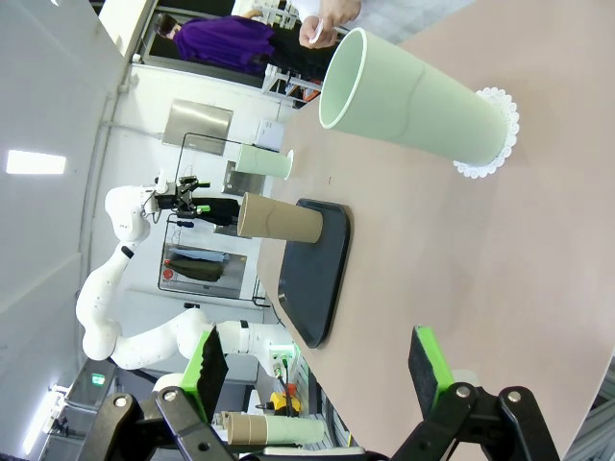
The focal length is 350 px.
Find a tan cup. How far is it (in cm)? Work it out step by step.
Pixel: (267, 218)
Edge pixels: (278, 238), (283, 202)
Size in pixels = sqrt((283 - 278)^2 + (238 - 202)^2) = 36 px
Physical size: about 7.0 cm
Depth = focal length * physical size / size in pixels = 350 * 7.0 / 36 = 68.1 cm
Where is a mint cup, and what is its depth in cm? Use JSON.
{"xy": [385, 95], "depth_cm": 22.9}
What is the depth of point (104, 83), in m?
3.244
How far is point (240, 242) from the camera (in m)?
4.525
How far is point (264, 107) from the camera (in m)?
4.415
